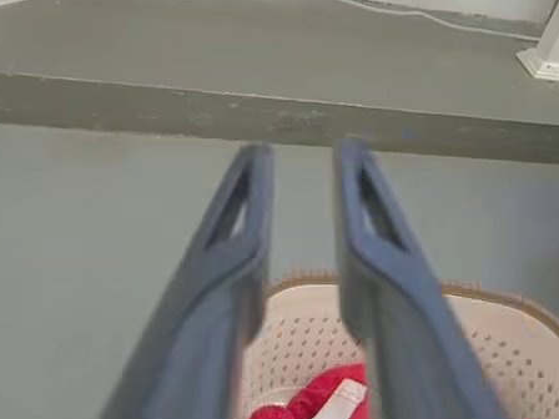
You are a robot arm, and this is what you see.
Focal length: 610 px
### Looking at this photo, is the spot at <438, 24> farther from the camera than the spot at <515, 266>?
yep

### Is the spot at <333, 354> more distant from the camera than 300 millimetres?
yep

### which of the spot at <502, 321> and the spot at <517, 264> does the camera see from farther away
the spot at <517, 264>

